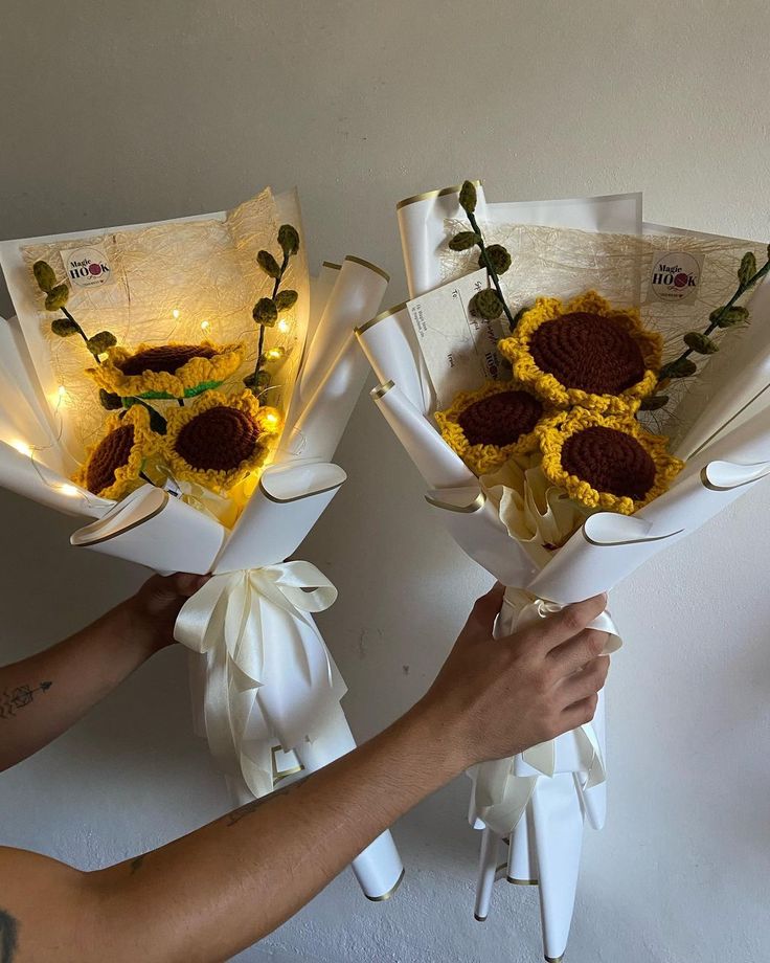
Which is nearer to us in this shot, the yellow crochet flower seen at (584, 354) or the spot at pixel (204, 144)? the yellow crochet flower seen at (584, 354)
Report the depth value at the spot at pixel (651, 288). 104.0 centimeters
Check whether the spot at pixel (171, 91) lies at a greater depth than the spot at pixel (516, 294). yes
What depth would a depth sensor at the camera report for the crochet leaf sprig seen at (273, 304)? 110.4 centimeters
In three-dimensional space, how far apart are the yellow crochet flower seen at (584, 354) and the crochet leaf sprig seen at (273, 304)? 28.0 centimeters
